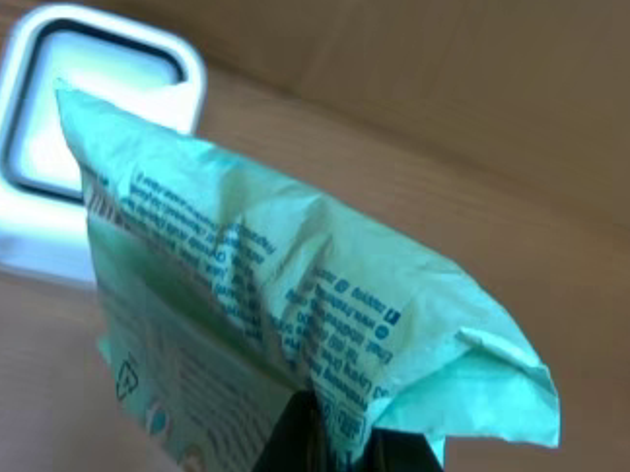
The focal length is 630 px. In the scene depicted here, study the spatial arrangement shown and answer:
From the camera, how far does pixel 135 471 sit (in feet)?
1.106

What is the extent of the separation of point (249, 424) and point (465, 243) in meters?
0.349

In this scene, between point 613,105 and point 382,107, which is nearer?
point 613,105

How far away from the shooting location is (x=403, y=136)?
43.6 centimetres

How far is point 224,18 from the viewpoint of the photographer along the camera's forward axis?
371 millimetres

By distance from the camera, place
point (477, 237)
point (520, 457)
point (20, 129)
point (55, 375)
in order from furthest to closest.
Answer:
point (477, 237), point (520, 457), point (55, 375), point (20, 129)

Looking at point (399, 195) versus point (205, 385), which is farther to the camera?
point (399, 195)

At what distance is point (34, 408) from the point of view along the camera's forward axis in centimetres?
33.2

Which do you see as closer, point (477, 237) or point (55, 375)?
point (55, 375)

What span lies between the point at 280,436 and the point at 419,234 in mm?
354

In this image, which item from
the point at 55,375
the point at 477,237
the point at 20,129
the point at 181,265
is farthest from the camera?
the point at 477,237

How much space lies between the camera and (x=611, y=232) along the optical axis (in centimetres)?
47.7

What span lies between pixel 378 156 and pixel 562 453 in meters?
0.232

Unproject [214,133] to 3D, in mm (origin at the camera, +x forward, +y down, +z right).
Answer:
(403, -66, -63)

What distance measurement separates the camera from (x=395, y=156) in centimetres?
43.9

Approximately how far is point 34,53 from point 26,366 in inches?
6.19

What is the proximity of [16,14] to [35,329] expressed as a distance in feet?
0.635

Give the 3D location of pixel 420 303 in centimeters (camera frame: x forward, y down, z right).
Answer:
(8.5, 0.9, 1.4)

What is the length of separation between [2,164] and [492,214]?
0.312 m

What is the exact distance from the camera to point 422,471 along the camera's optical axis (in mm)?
69

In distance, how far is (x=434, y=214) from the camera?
435 mm

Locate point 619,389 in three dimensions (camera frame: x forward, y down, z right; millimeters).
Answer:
(438, 109, 216)

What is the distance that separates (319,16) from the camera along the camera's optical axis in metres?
0.347
